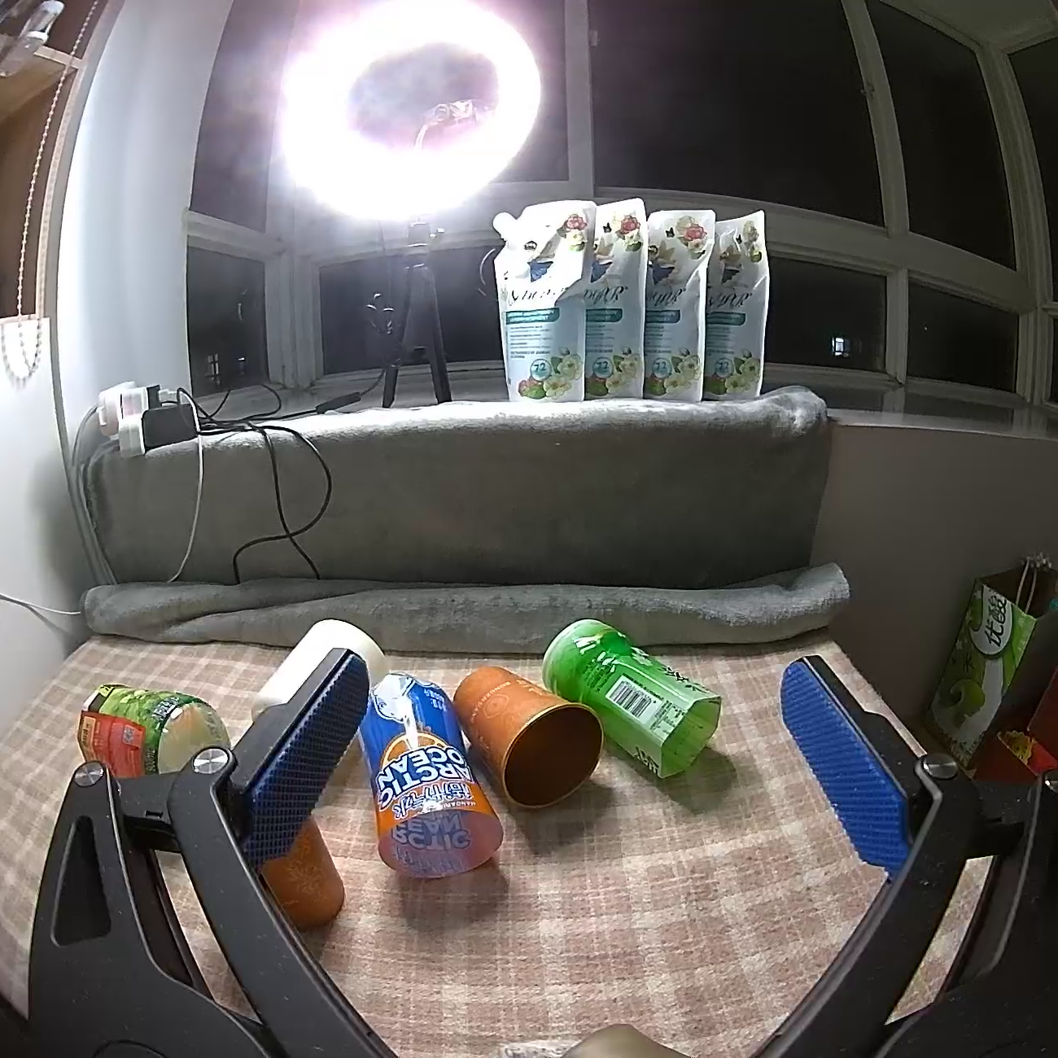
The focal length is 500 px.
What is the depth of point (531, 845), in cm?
23.8
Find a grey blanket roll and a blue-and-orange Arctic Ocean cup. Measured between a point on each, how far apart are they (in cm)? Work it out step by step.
Grey blanket roll: at (471, 603), depth ≈ 41.5 cm
Blue-and-orange Arctic Ocean cup: at (426, 782), depth ≈ 21.3 cm
Gap in the image plane ≈ 5.8 cm
Depth gap = 41.5 - 21.3 = 20.2 cm
Total distance = sqrt(gap in the image plane^2 + depth gap^2) = sqrt(5.8^2 + 20.2^2) = 21.0 cm
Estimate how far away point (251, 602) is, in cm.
41.9
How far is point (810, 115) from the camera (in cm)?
93.2
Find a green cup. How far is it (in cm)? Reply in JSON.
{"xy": [634, 705], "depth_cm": 28.4}
